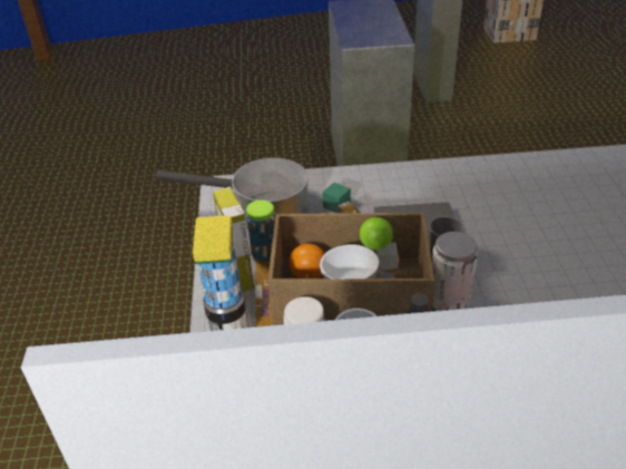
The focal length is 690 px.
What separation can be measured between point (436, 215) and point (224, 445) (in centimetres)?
101.8

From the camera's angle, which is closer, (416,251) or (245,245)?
(245,245)

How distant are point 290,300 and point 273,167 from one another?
44.7 centimetres

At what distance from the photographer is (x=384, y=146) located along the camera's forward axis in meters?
2.894

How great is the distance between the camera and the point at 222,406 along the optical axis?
57.3 cm

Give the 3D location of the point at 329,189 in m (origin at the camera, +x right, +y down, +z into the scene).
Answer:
(0.037, -0.103, 1.582)

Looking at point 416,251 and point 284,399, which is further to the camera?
point 416,251

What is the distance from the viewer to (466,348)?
0.552m

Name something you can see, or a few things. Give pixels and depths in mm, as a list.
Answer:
- jar [261,228]: 1405 mm
- block [335,196]: 1561 mm
- sponge [213,240]: 1122 mm

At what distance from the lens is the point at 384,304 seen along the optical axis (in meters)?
1.272

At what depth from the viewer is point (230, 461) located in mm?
625

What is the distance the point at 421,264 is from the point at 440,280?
0.101 meters

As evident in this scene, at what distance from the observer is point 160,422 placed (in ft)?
1.904

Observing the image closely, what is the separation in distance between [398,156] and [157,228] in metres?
1.064

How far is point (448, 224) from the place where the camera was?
1.452 m

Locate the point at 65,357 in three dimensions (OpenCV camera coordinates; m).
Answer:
(-0.191, 0.094, 0.529)

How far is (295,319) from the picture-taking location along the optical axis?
1.191 metres

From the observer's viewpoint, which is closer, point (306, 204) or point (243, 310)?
point (243, 310)
